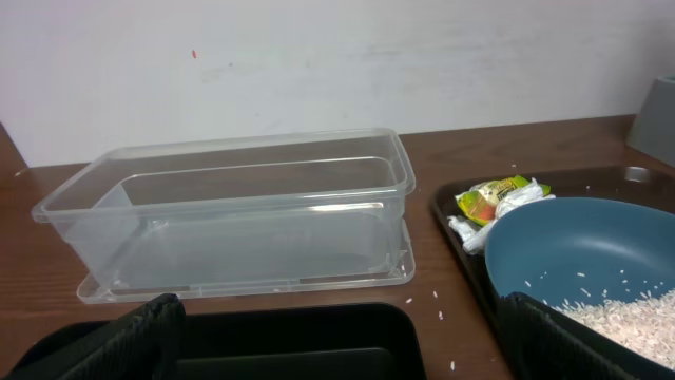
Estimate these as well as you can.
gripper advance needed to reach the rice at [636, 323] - 0.115 metres
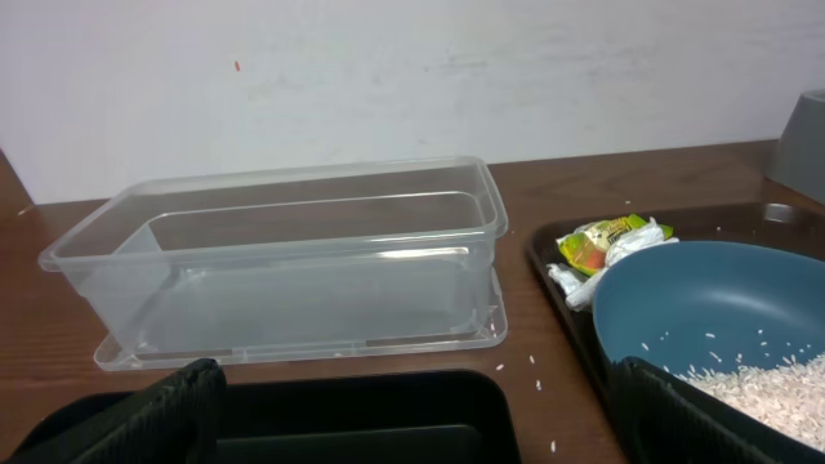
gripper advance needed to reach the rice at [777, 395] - 0.115 metres
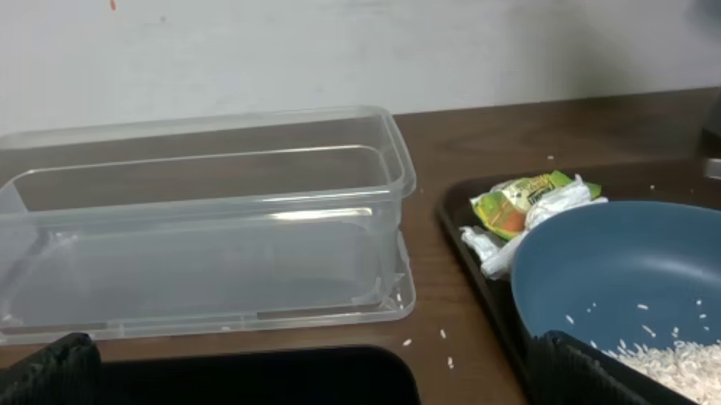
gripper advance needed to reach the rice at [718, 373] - 0.115 metres
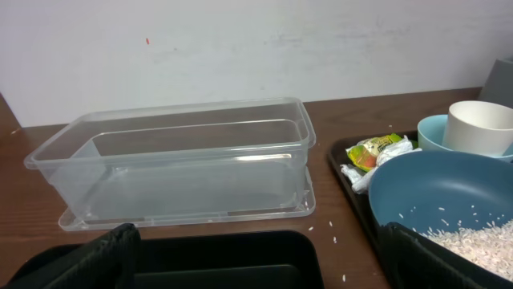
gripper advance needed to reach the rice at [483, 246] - 0.115 metres
